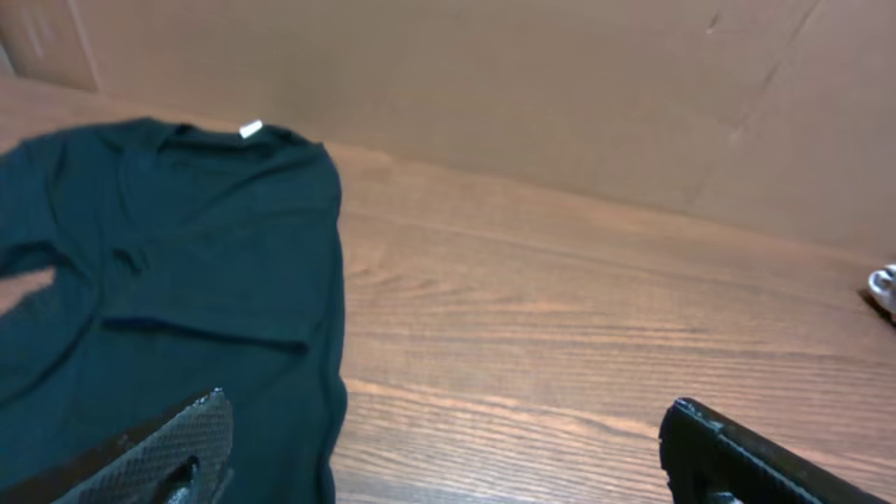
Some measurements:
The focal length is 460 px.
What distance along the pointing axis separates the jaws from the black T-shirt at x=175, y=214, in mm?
approx. 298 millimeters

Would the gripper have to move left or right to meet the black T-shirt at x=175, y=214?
left

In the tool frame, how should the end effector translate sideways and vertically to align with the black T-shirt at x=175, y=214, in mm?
left: 240 millimeters, down: 71 millimeters

